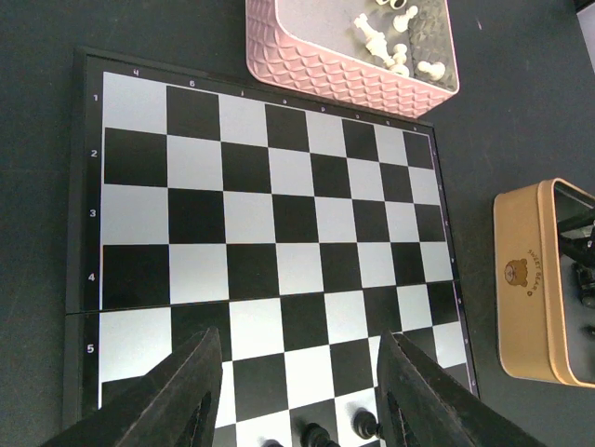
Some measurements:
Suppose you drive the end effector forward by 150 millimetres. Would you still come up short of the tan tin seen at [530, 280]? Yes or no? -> yes
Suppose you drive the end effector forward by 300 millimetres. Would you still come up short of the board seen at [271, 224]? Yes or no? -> no
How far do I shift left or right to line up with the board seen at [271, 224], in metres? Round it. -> left by 0.02
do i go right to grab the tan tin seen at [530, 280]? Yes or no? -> yes
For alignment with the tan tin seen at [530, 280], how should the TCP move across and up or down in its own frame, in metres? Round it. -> right by 0.20 / down by 0.11
